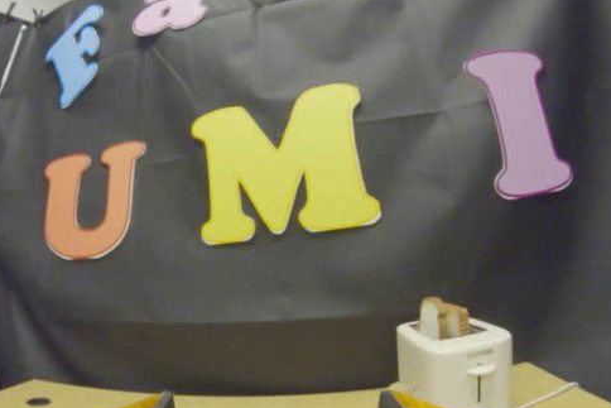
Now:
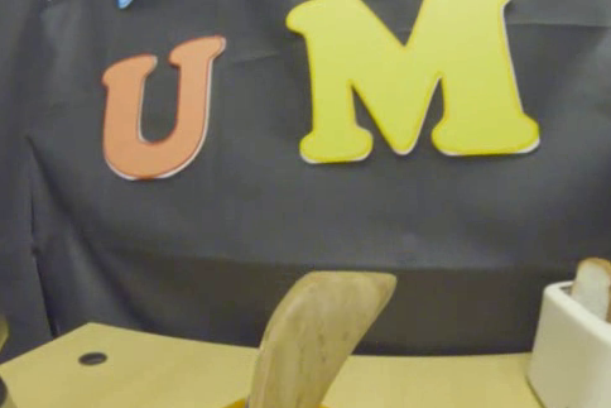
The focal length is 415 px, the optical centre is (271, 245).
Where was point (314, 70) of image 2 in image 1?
[211, 171]
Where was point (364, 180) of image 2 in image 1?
[250, 255]
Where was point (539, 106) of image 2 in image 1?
[382, 186]
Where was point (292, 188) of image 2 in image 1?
[196, 265]
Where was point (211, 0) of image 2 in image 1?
[135, 108]
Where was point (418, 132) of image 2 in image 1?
[288, 216]
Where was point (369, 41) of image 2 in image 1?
[251, 146]
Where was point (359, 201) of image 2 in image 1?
[247, 272]
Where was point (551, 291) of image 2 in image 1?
[401, 327]
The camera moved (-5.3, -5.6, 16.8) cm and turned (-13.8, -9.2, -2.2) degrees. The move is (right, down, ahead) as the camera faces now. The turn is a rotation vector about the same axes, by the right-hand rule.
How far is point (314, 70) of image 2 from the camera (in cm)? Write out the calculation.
In image 1: (211, 171)
Lens distortion: too large to triangulate
Depth ≈ 61.4 cm
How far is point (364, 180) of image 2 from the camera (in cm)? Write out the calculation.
In image 1: (250, 255)
Lens distortion: too large to triangulate
Depth ≈ 60.7 cm
